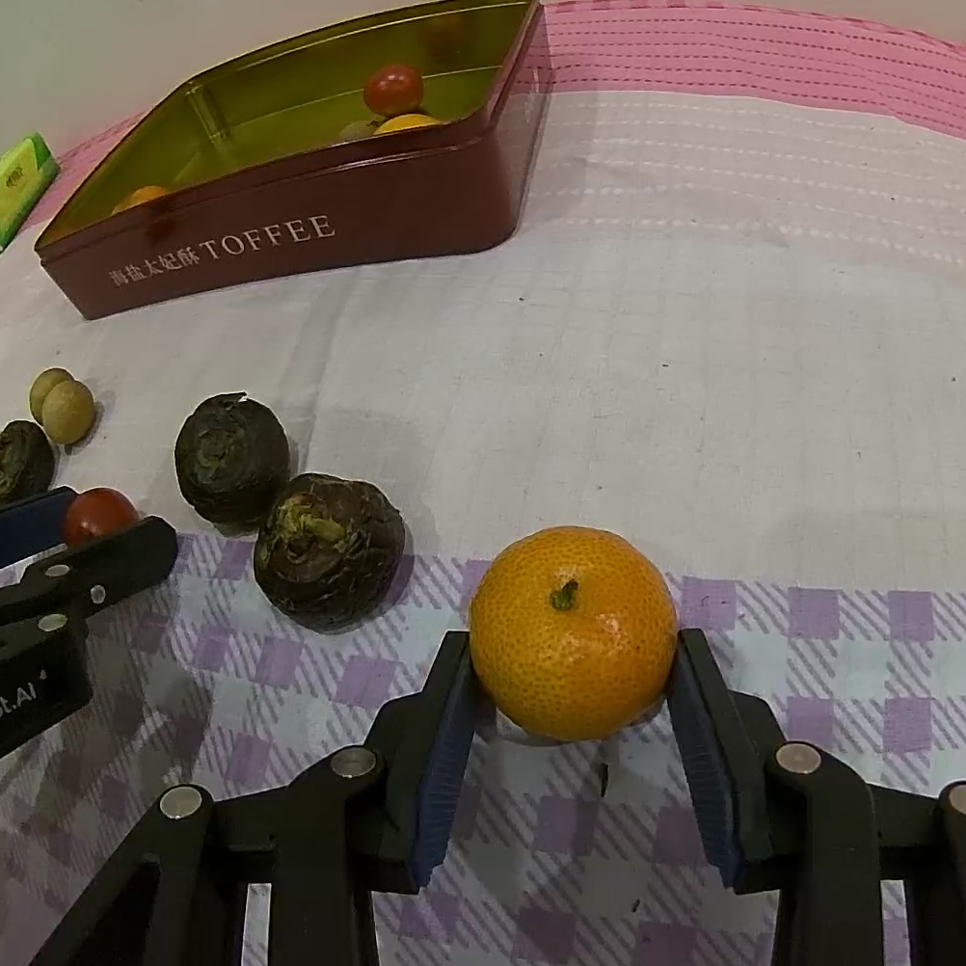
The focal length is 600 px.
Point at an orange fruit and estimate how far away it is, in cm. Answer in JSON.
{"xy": [573, 618], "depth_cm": 10.1}
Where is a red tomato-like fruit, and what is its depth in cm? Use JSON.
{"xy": [395, 92], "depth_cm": 23.4}
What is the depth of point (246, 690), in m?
0.130
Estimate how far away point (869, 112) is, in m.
0.229
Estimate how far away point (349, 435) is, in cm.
16.2
